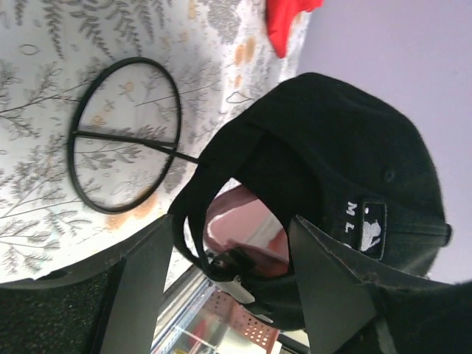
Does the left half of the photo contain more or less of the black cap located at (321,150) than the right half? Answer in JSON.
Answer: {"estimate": "less"}
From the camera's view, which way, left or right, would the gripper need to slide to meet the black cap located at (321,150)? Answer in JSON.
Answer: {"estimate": "right"}
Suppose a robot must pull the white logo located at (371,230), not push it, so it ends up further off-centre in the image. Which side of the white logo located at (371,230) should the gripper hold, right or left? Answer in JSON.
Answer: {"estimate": "right"}
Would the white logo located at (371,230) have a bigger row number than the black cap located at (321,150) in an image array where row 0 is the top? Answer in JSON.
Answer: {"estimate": "yes"}
